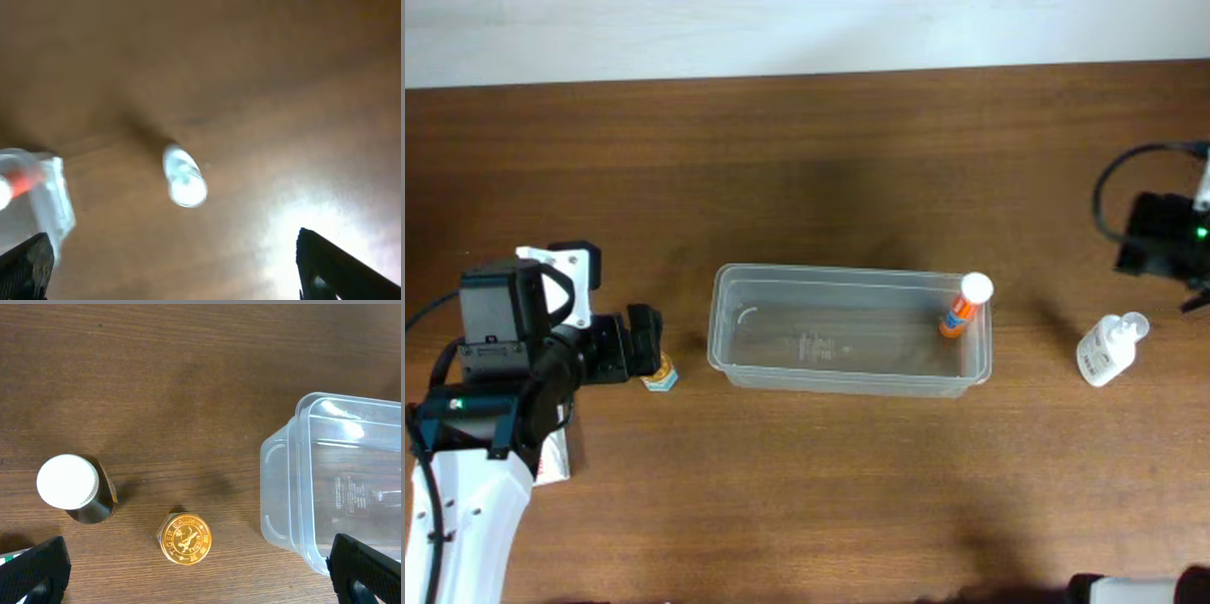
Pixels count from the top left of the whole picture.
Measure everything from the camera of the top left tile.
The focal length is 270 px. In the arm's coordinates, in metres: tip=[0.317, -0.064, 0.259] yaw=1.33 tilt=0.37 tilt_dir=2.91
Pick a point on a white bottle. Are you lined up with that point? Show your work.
White bottle: pixel (184, 177)
Where the gripper would land: (164, 174)
Error right in the picture ~ 0.017 m
Error up in the picture ~ 0.003 m
Picture right, in the arm's axes = (cos(yaw), sin(yaw)) = (cos(1.33), sin(1.33)) = (0.238, 0.971)
Picture up, in the arm's axes = (-sin(yaw), cos(yaw)) = (-0.971, 0.238)
Move = error right * picture right + error up * picture up = 0.017 * (0.238, 0.971) + 0.003 * (-0.971, 0.238) = (0.001, 0.017) m
Goal = tip + move = (0.317, -0.064) + (0.001, 0.017) = (0.318, -0.047) m
Length of the move = sqrt(0.001**2 + 0.017**2) = 0.017 m
Lined up (within 0.02 m)? 0.017 < 0.02, so yes
